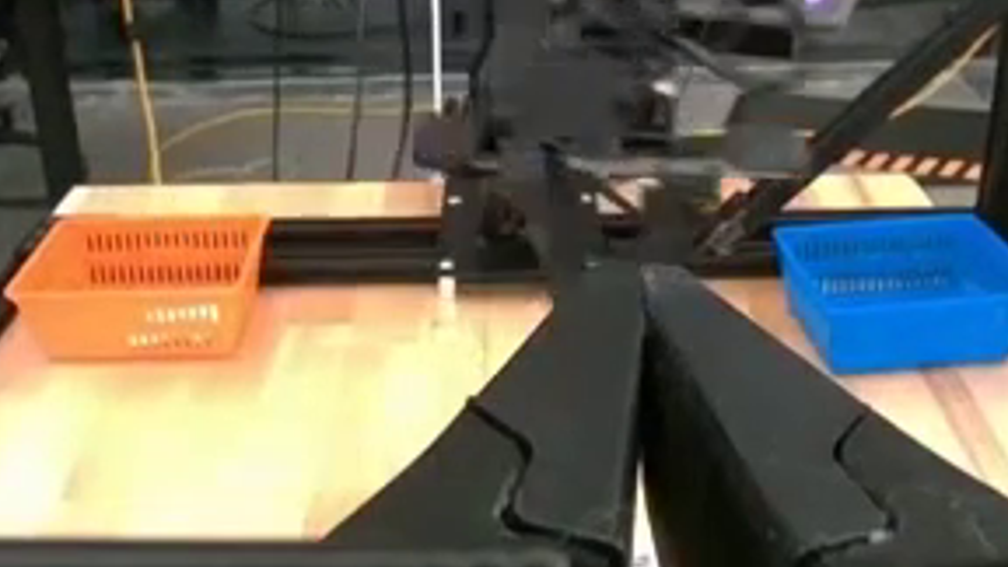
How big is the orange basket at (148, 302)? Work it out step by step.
Actual size ≈ 15.9 cm
Edge pixels: (8, 290), (257, 285)
Size in the image = √((257 − 8)² + (290 − 285)²) = 249 px
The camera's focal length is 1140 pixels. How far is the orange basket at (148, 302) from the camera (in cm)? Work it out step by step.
Distance = focal length × actual size ÷ size in the image = 1140 × 15.9 ÷ 249 = 72.8 cm
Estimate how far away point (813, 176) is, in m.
0.826
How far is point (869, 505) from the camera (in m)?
0.061
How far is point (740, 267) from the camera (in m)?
0.845
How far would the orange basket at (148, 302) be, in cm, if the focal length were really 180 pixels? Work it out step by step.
Distance = focal length × actual size ÷ size in the image = 180 × 15.9 ÷ 249 = 11.5 cm
